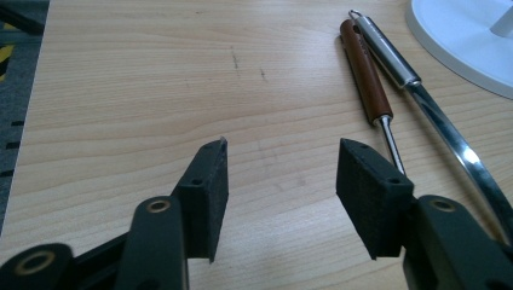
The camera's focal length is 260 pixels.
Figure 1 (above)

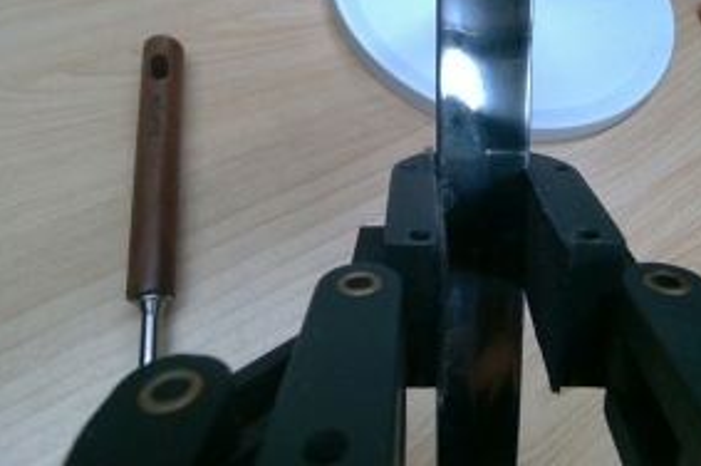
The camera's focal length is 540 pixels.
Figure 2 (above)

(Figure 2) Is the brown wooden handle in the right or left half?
Left.
